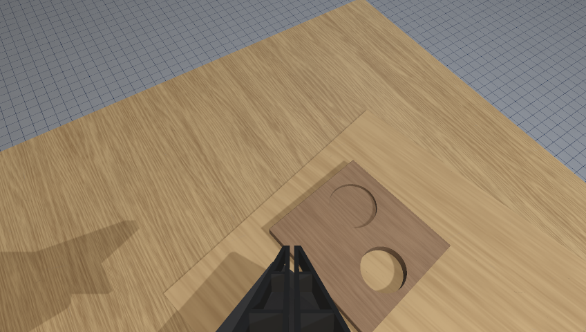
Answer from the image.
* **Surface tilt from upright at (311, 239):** 90°
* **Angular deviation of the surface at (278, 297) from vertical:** 90°
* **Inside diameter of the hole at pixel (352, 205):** 0.051 m
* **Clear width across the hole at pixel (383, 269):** 0.045 m
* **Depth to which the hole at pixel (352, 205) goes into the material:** 0.005 m
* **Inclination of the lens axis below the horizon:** 59°
